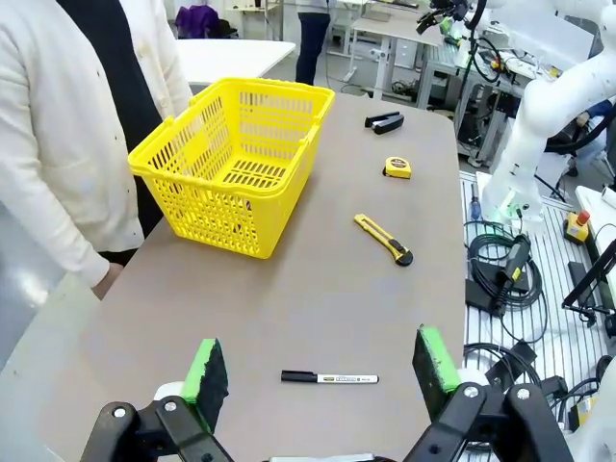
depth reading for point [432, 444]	2.9 inches
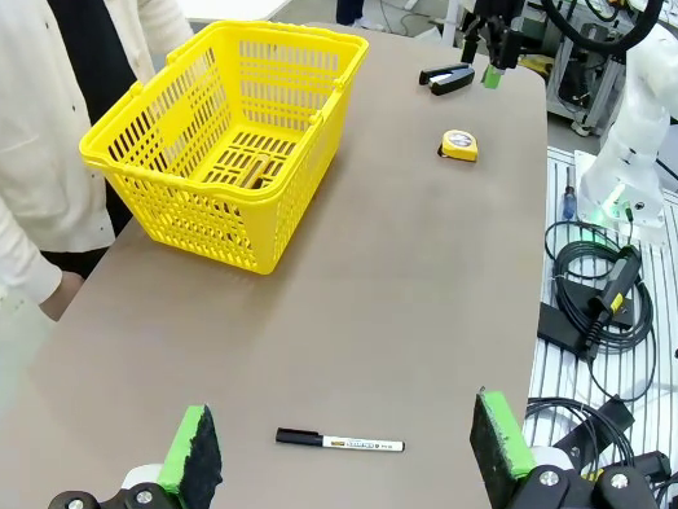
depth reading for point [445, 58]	38.2 inches
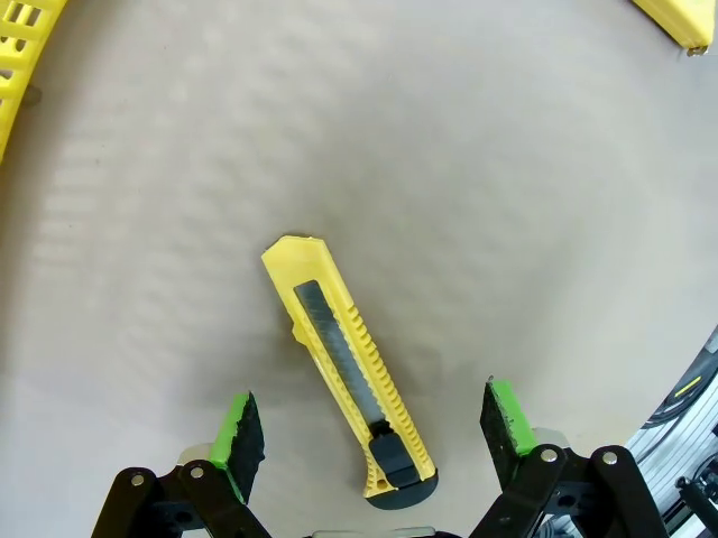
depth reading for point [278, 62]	4.9 inches
